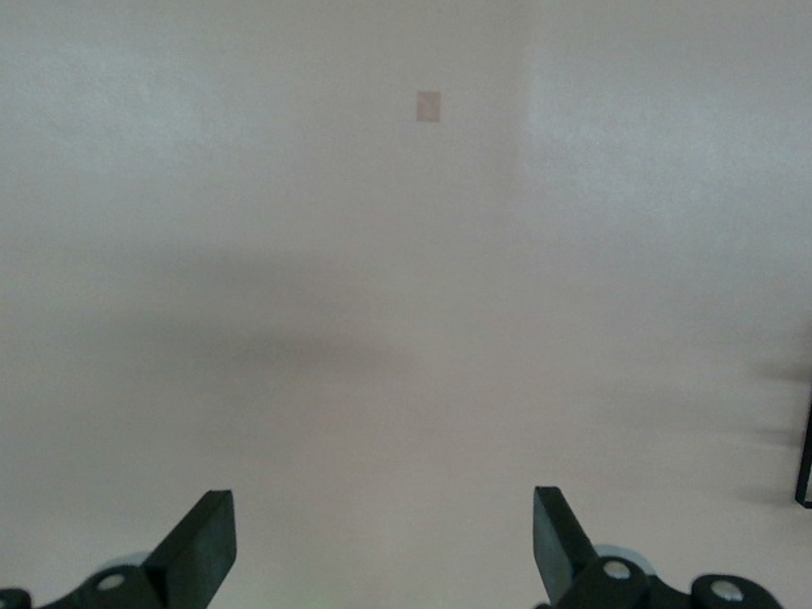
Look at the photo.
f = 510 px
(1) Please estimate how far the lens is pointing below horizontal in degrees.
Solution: 78
